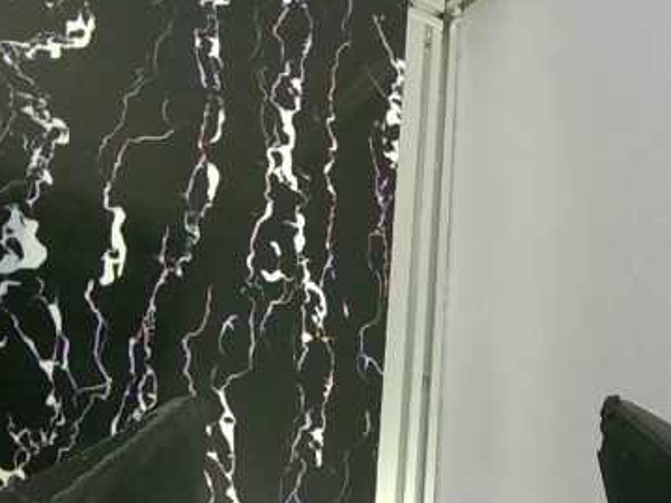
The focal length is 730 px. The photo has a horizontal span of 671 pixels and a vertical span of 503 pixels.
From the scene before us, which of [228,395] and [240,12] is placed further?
[240,12]

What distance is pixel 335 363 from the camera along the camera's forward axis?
53.8cm

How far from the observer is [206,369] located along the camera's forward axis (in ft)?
1.619

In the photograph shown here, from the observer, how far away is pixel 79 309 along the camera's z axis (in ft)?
1.530

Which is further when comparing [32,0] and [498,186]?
[498,186]

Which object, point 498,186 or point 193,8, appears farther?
point 498,186

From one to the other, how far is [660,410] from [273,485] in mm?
258

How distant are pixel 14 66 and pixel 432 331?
36.3 cm

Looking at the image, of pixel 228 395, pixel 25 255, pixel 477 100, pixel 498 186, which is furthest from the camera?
pixel 477 100

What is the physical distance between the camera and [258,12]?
22.80 inches

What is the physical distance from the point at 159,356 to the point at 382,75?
297mm

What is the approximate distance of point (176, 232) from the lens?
507mm

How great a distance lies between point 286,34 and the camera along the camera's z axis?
23.09 inches

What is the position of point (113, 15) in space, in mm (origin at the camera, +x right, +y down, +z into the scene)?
(-149, -158, 524)

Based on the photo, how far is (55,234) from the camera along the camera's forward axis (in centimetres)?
47.1

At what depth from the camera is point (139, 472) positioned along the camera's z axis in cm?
11.4

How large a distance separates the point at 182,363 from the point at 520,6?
41.6 cm

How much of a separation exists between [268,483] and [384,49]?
0.363m

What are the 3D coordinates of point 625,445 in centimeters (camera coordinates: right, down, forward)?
(5.2, 3.5, 12.5)

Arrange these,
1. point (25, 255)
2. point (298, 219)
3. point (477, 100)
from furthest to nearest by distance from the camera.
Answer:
point (477, 100) > point (298, 219) > point (25, 255)

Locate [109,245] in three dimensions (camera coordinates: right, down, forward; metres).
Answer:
(-0.144, -0.003, 0.485)

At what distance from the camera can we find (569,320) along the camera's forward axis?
20.08 inches

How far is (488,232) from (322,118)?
0.543 ft
